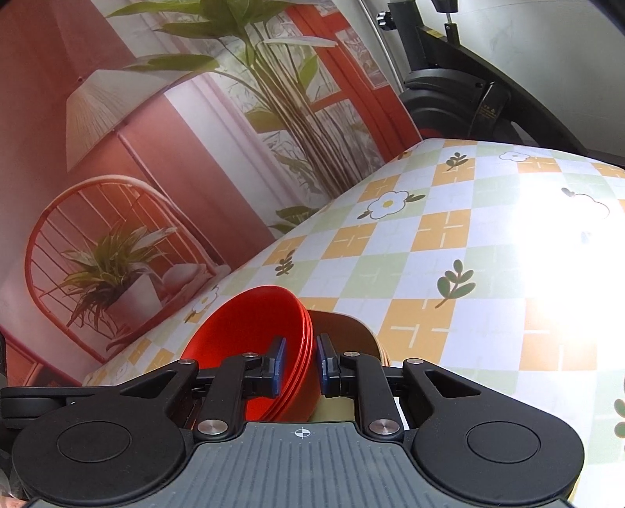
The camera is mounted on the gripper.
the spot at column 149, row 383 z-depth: 0.076m
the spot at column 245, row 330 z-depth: 0.204m
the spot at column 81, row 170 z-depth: 0.401m
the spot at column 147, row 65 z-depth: 0.368m
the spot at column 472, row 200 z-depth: 0.258m
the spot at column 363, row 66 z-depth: 0.476m
